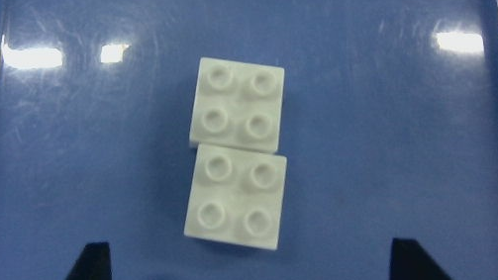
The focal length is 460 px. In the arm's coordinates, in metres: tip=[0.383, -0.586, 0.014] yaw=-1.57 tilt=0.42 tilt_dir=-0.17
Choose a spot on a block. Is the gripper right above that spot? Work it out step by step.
Block: pixel (235, 205)
Where the gripper would land: (244, 253)
Error right in the image ≈ -0.005 m
Error up in the image ≈ 0.016 m
Image right, in the arm's axes = (cos(yaw), sin(yaw)) = (cos(-1.57), sin(-1.57)) = (0.001, -1.000)
Image up, in the arm's axes = (-sin(yaw), cos(yaw)) = (1.000, 0.001)
Move = error right * image right + error up * image up = -0.005 * (0.001, -1.000) + 0.016 * (1.000, 0.001) = (0.016, 0.005) m
Target = tip + move = (0.383, -0.586) + (0.016, 0.005) = (0.399, -0.581) m
Distance to move = sqrt(0.016^2 + 0.005^2) = 0.017 m
Lined up (within 0.02 m)? 0.017 < 0.02, so yes
